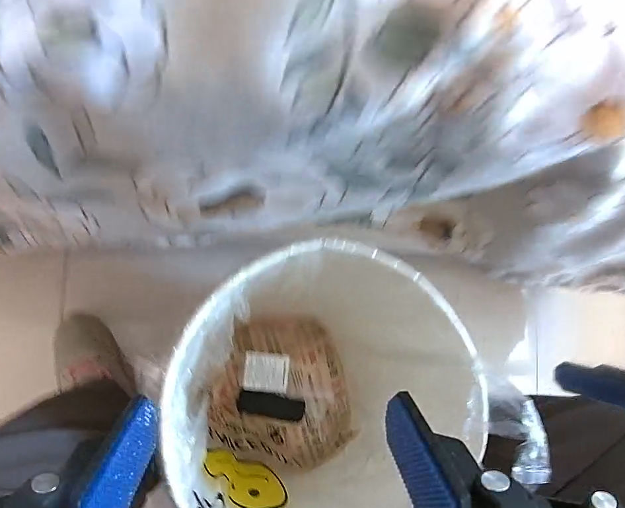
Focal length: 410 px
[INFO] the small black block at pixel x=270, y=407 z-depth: 19.4 inches
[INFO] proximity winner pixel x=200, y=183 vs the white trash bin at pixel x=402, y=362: pixel x=200, y=183
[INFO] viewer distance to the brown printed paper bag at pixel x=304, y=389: 20.2 inches
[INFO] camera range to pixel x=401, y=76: 4.1 inches
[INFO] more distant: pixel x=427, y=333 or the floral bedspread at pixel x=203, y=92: pixel x=427, y=333
